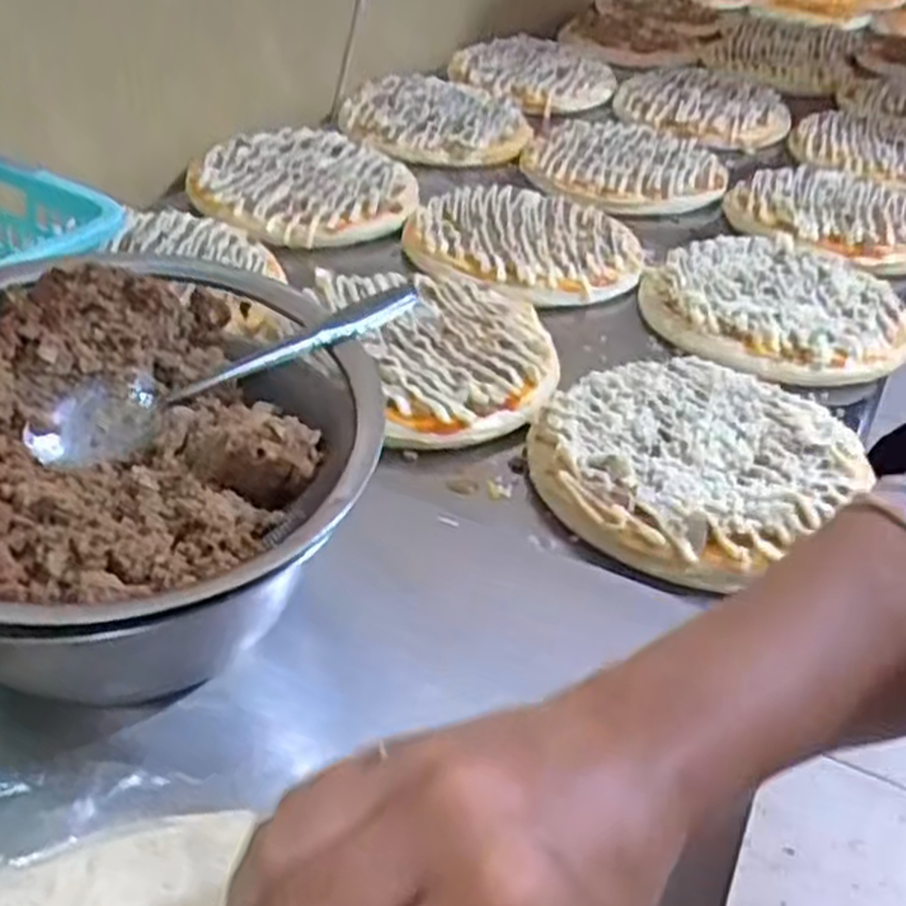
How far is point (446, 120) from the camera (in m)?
0.972
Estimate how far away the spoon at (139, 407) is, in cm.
40.6
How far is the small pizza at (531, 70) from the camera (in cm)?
111.6
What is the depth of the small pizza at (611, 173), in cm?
93.3
